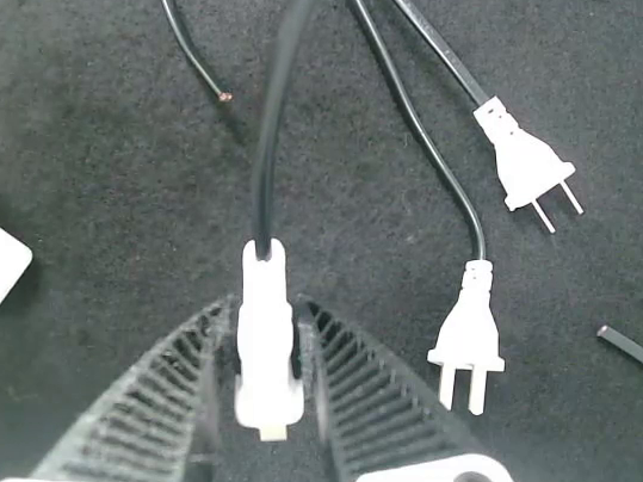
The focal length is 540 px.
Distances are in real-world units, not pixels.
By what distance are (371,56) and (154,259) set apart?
4.40 inches

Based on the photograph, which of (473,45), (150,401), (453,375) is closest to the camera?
(150,401)

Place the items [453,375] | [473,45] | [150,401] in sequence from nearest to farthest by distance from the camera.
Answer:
1. [150,401]
2. [453,375]
3. [473,45]

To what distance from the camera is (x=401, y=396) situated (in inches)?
3.89

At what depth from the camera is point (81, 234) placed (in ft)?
0.635

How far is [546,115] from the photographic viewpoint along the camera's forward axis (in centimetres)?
20.8

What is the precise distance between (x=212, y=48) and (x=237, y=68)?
0.013 metres

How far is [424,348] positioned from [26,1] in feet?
0.652

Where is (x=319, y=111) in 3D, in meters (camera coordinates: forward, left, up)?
(0.204, 0.001, 0.049)

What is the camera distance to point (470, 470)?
8.1 cm

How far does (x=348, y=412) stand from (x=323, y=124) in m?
0.130

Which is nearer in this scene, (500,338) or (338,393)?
(338,393)

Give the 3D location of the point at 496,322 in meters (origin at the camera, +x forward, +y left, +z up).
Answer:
(0.196, -0.062, -0.029)

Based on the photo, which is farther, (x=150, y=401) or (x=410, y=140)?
(x=410, y=140)

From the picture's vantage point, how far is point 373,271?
19.6 cm

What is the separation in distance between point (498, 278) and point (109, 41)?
170 millimetres

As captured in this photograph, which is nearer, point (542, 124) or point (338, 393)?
point (338, 393)

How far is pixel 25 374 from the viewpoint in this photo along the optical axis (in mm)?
186

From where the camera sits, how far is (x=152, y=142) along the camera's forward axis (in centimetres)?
20.0

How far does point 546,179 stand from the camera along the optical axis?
0.633 ft

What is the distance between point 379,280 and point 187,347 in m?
0.097

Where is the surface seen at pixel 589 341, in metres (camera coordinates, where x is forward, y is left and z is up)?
(0.196, -0.095, -0.036)

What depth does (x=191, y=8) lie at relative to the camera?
8.19 inches
